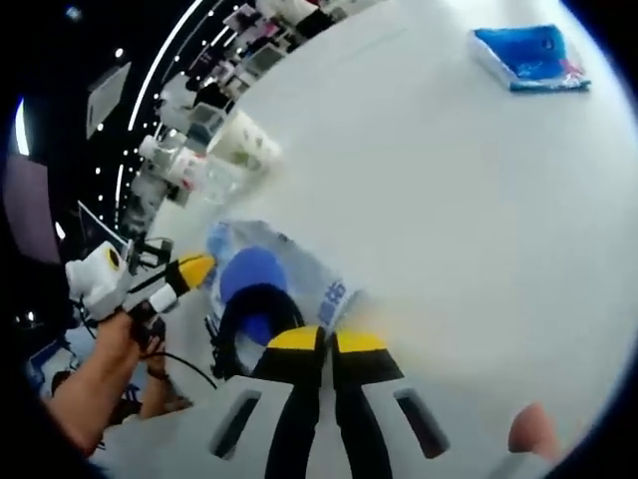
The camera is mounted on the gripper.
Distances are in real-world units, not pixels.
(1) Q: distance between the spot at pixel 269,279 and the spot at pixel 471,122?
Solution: 20.1 centimeters
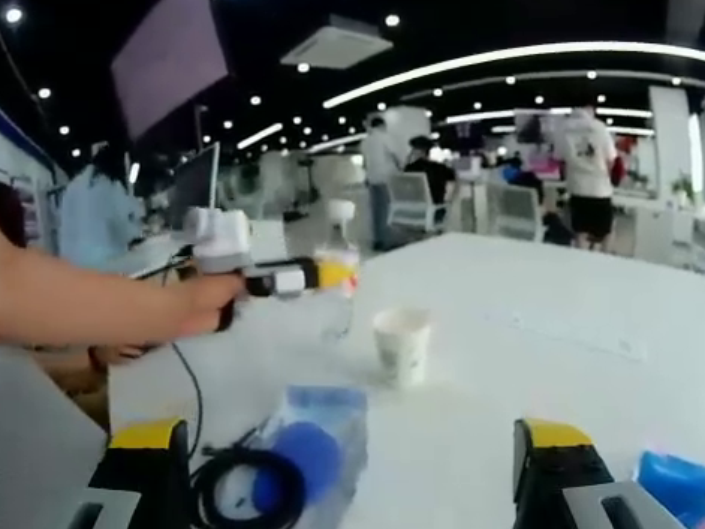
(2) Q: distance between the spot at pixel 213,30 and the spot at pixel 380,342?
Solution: 69.8 centimeters
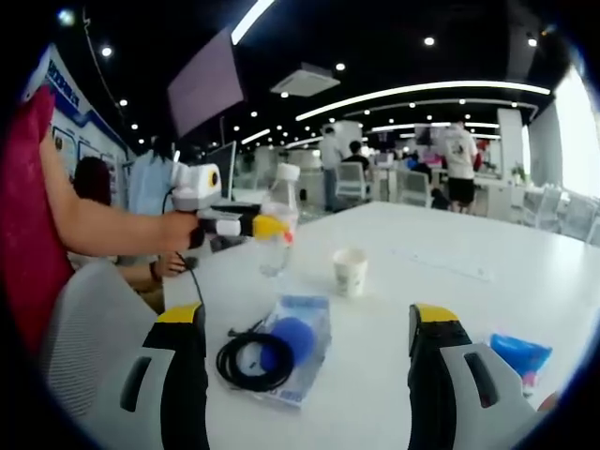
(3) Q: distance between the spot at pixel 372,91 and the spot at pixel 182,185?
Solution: 459.4 centimeters
